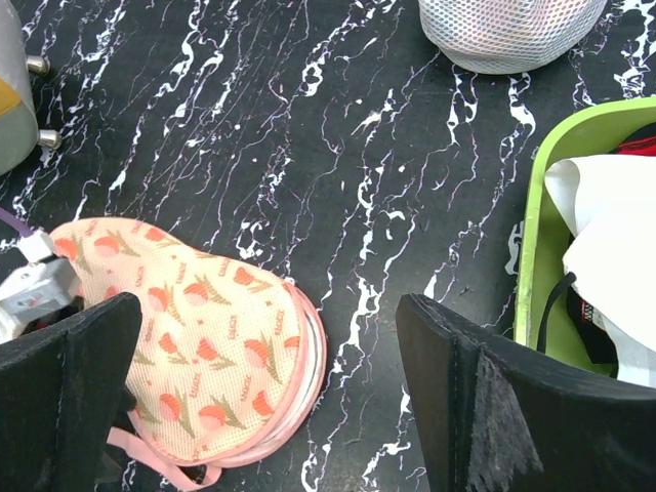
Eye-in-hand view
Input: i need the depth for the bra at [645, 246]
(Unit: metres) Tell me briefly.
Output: The distance from the camera to the bra at [645, 246] is 0.273 metres.
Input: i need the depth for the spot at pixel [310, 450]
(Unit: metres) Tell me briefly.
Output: The distance from the camera to the spot at pixel [310, 450] is 0.387 metres.
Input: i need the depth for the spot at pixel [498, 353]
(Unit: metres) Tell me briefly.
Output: The distance from the camera to the spot at pixel [498, 353] is 0.094 metres.
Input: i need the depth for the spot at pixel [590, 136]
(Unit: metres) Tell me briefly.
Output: The distance from the camera to the spot at pixel [590, 136] is 0.350 metres.
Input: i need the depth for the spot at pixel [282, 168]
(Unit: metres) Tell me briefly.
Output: The distance from the camera to the spot at pixel [282, 168] is 0.465 metres.
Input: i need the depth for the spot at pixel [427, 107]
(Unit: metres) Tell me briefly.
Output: The distance from the camera to the spot at pixel [427, 107] is 0.453 metres.
